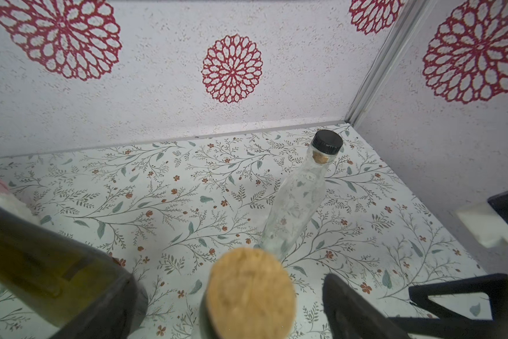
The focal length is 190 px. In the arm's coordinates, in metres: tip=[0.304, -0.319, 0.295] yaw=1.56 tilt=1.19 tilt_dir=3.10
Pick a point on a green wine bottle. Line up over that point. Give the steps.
Green wine bottle: at (41, 257)
Going straight down, the gripper lands at: (220, 334)
Offset right in the image ≈ -0.149 m
Offset up in the image ≈ 0.031 m
Image right, in the arm's axes = (cos(yaw), sin(yaw)) = (cos(1.56), sin(1.56)) = (0.011, 1.000)
Image up, in the arm's axes = (-sin(yaw), cos(yaw)) = (-1.000, 0.011)
Move = offset right × image right + offset up × image up = -0.149 × (0.011, 1.000) + 0.031 × (-1.000, 0.011) = (-0.033, -0.149) m
Target = tip + move = (0.304, -0.319) + (-0.033, -0.149) = (0.271, -0.468) m
Distance to move = √((-0.033)² + (-0.149)²) = 0.153 m
Already lined up (within 0.02 m)? 0.153 ≥ 0.02, so no
